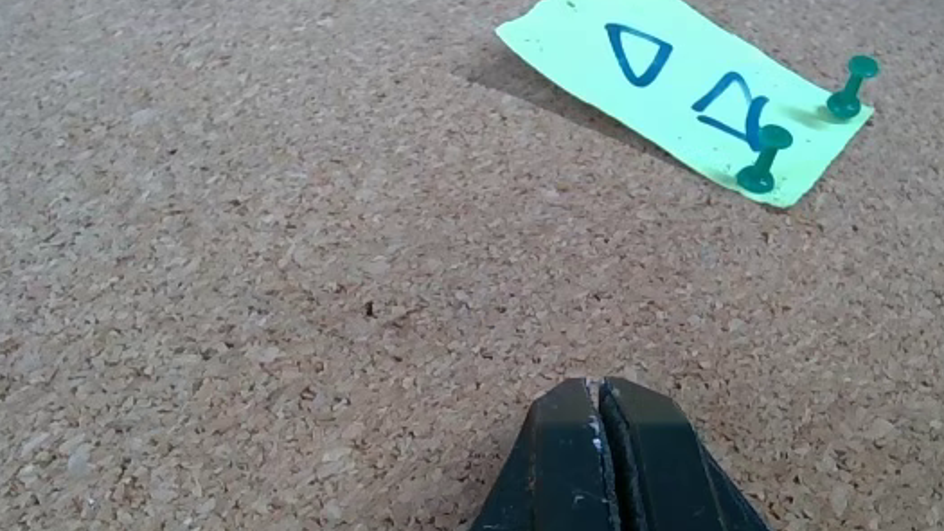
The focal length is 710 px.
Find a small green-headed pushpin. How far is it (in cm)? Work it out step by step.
Position in the image: (842, 103)
Endpoints: (837, 118), (867, 56)
Size in pixels = √((867 − 837)² + (118 − 56)²) = 69 px
Physical size ≈ 1.7 cm
Depth = focal length × physical size ÷ size in pixels = 710 × 1.7 ÷ 69 = 17.5 cm
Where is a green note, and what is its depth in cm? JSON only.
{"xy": [614, 40], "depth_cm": 17.8}
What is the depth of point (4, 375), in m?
0.11
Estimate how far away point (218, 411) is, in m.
0.11
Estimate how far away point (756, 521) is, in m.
0.07
